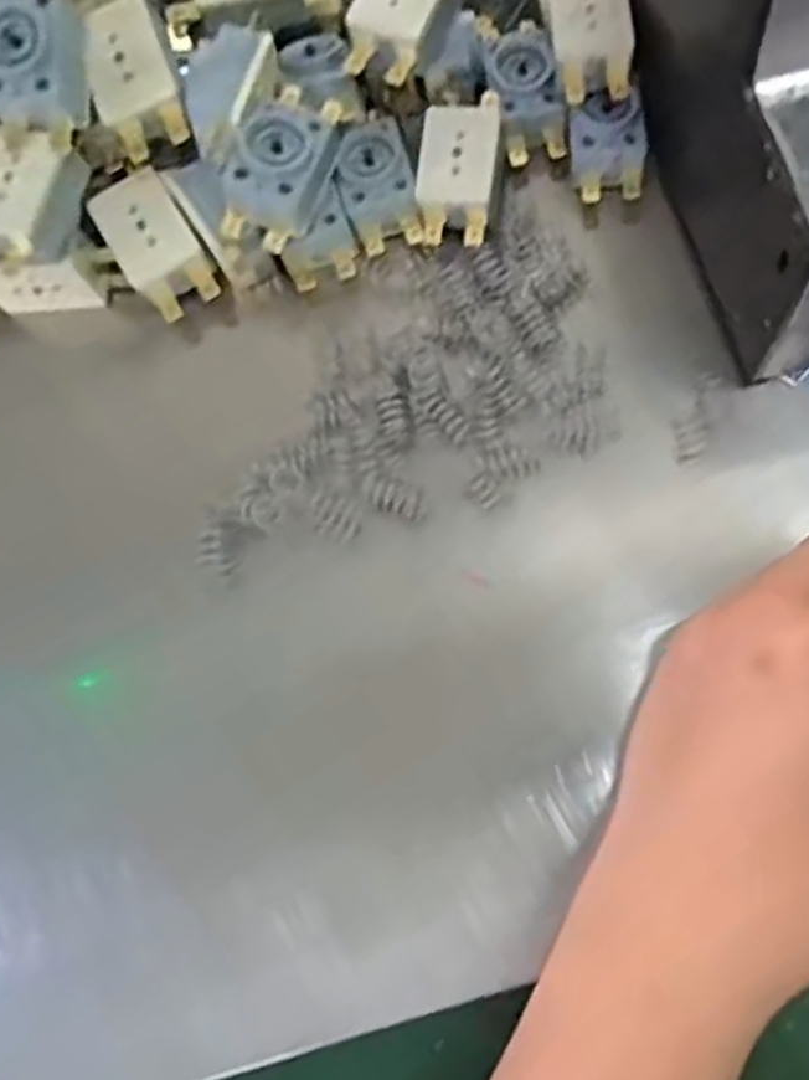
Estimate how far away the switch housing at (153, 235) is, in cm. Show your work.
Edges: (105, 189), (183, 315)
Actual size ≈ 5.2 cm
Size in the image = √((183 − 105)² + (315 − 189)²) = 148 px
Focal length ≈ 880 px
Distance = focal length × actual size ÷ size in the image = 880 × 5.2 ÷ 148 = 30.9 cm
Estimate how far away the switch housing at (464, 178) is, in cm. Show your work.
Edges: (489, 91), (469, 246)
Actual size ≈ 5.5 cm
Size in the image = √((489 − 469)² + (246 − 91)²) = 156 px
Distance = focal length × actual size ÷ size in the image = 880 × 5.5 ÷ 156 = 31.0 cm
